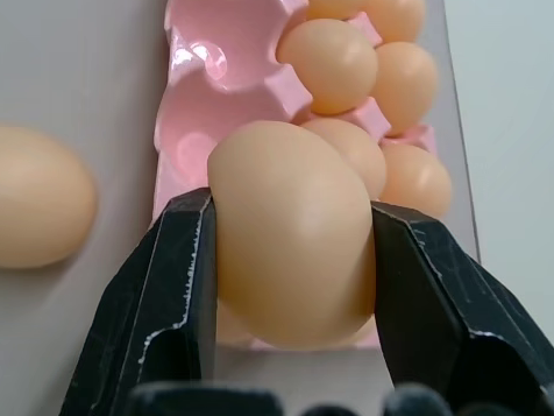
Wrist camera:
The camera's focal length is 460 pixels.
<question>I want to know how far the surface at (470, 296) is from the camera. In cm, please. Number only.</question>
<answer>6.8</answer>
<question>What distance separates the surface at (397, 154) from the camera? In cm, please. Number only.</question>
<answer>19.7</answer>
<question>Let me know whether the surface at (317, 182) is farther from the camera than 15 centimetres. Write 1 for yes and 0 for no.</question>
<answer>0</answer>
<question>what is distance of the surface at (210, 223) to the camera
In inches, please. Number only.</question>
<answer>3.4</answer>
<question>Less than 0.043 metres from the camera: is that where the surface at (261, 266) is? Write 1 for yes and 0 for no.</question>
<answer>0</answer>
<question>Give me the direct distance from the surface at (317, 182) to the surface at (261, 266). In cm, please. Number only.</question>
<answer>2.0</answer>
